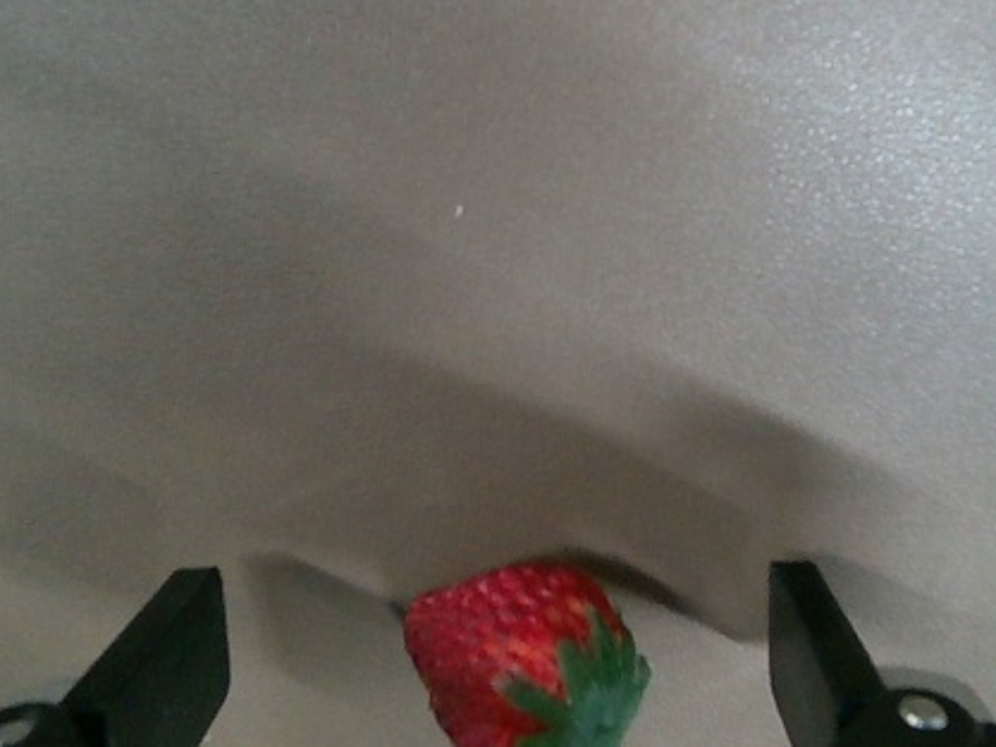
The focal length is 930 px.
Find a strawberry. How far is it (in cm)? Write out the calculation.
Location: (524, 657)
Opposite edges: (438, 721), (623, 628)
Span in the image = √((623 - 438)² + (721 - 628)²) = 207 px
Actual span ≈ 3.0 cm
Distance from the camera = focal length × actual span / span in the image = 930 × 3.0 / 207 = 13.5 cm
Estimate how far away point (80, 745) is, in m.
0.101
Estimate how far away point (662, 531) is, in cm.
14.7
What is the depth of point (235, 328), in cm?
14.3
